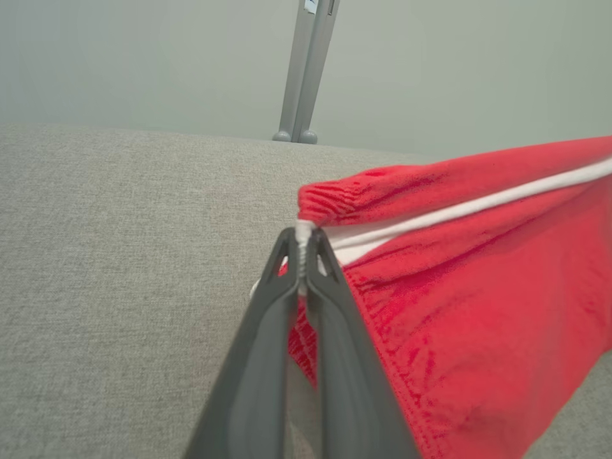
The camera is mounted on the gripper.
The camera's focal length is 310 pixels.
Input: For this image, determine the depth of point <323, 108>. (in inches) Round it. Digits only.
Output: 26
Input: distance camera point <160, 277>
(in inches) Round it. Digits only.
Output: 7
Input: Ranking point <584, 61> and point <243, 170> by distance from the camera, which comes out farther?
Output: point <584, 61>
